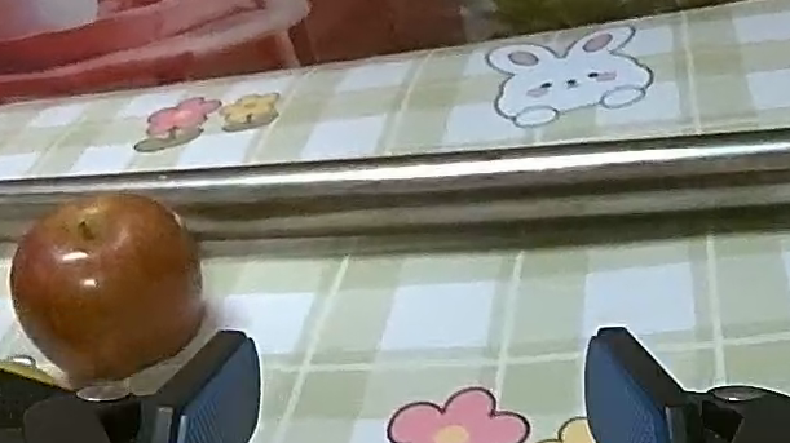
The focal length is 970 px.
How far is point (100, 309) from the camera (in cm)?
29.8
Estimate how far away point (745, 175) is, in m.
0.309
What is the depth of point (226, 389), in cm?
12.5
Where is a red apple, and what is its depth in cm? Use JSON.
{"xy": [104, 278], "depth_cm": 29.9}
